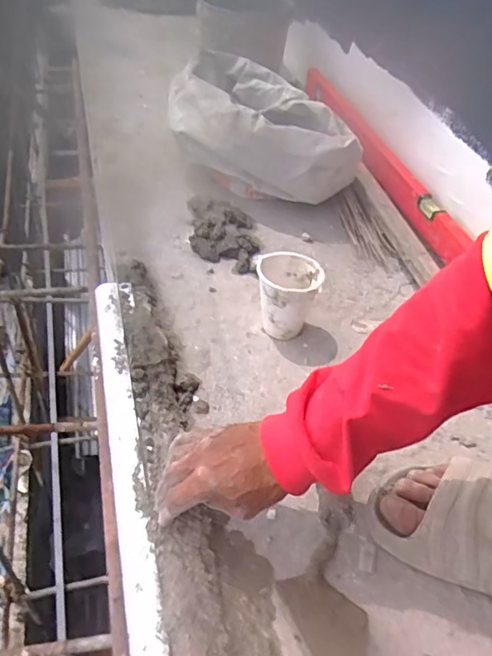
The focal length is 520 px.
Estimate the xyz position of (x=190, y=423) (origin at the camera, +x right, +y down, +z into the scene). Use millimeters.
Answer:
(-60, 102, 555)

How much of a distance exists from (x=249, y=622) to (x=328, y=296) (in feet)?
1.375

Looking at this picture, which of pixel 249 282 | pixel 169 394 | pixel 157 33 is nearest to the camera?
pixel 169 394

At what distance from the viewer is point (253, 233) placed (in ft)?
2.694

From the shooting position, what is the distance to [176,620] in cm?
40.6

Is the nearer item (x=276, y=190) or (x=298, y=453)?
(x=298, y=453)

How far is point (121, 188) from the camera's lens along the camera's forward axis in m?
0.894

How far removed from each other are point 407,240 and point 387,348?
1.488 ft

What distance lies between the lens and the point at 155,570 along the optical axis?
0.432 metres

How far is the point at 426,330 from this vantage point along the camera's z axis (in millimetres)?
332

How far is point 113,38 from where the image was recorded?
1376mm

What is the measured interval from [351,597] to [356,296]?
0.391 metres

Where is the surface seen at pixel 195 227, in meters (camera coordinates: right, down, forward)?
(-0.077, -0.154, 0.796)

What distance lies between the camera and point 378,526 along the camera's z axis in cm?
47.4

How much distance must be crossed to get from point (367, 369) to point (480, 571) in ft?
0.727

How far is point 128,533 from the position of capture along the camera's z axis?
1.492 feet

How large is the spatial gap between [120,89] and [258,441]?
3.348 ft

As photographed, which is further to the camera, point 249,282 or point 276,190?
point 276,190

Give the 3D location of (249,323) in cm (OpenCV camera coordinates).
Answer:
(0.5, -0.6, 67.4)

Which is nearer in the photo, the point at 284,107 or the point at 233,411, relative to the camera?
the point at 233,411

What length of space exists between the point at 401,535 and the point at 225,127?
0.606m

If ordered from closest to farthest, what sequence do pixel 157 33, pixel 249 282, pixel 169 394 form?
pixel 169 394 < pixel 249 282 < pixel 157 33

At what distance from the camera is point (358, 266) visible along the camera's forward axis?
0.773m
